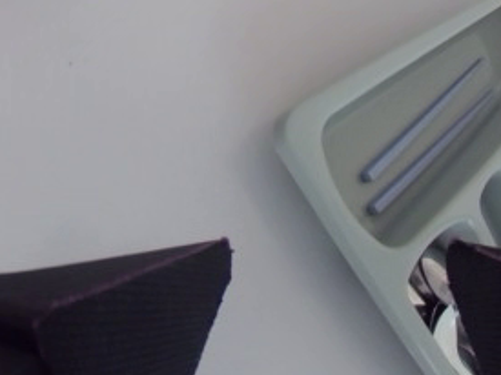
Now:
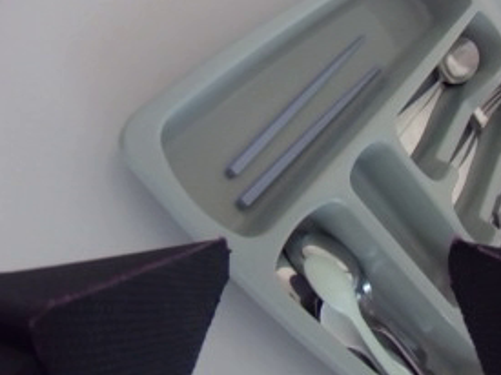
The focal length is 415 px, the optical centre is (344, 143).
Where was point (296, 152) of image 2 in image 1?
[422, 165]
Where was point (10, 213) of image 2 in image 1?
[131, 188]
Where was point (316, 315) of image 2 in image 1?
[431, 330]
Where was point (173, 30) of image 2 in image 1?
[320, 20]
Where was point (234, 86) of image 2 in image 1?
[374, 90]
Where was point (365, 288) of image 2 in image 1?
hidden
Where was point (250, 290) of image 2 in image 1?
[381, 299]
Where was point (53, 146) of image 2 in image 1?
[190, 121]
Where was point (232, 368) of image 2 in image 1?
[336, 372]
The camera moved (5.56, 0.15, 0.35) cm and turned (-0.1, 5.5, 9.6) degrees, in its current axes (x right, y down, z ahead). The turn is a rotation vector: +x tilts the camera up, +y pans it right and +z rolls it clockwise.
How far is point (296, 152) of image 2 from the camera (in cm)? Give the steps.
Same point in image 1: (422, 165)
Lens distortion: small
Without the rotation = (422, 165) rotated by (0.1, -5.5, -9.6) degrees = (384, 154)
Parallax in x = 384 - 296 = 88 px
Pixels from centre = 384 - 344 = 40 px
Depth = (focal length · move right - pixels from centre · move ahead) / parallax = (415 · 5.56 - 40 · 0.35) / 88 = (2307.4 - 14) / 88 = 2293.4 / 88 = 26.1 cm
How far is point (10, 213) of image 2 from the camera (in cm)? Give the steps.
Same point in image 1: (131, 188)
Lens distortion: too large to triangulate
Estimated depth ≈ 14.4 cm
